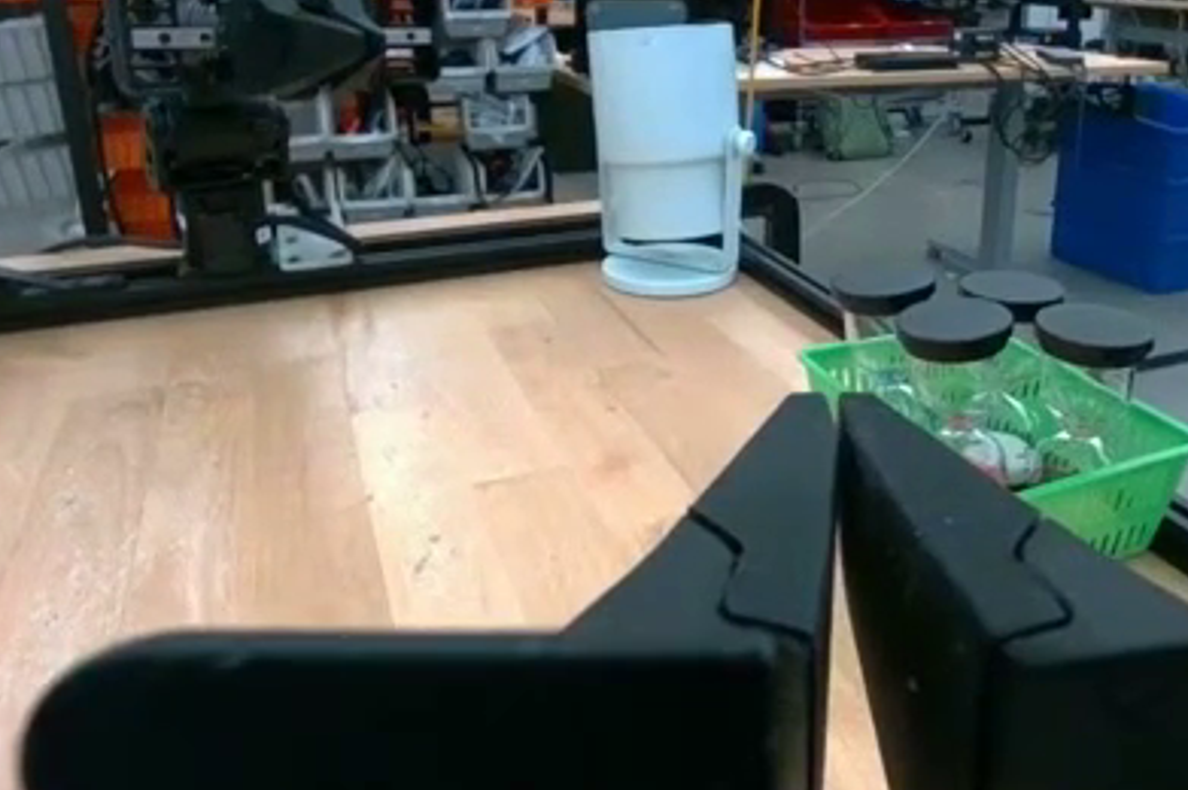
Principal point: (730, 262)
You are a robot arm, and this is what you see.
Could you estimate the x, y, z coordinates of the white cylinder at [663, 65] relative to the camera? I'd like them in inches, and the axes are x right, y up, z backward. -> -2.0, 5.3, -26.3
